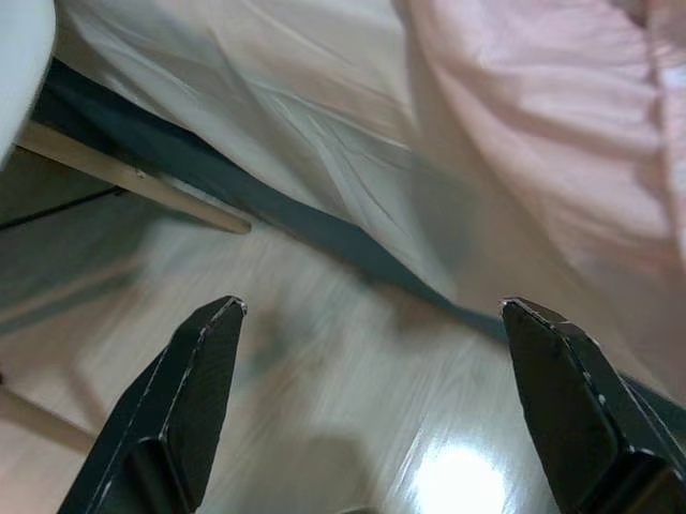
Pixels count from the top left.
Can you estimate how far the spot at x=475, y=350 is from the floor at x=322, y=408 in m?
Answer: Roughly 0.190 metres.
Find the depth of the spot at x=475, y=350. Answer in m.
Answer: Roughly 0.510 metres.
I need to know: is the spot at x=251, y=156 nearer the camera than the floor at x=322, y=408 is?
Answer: Yes.
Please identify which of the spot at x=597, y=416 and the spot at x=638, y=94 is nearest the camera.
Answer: The spot at x=597, y=416.
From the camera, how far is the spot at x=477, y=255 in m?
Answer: Roughly 0.259 metres.
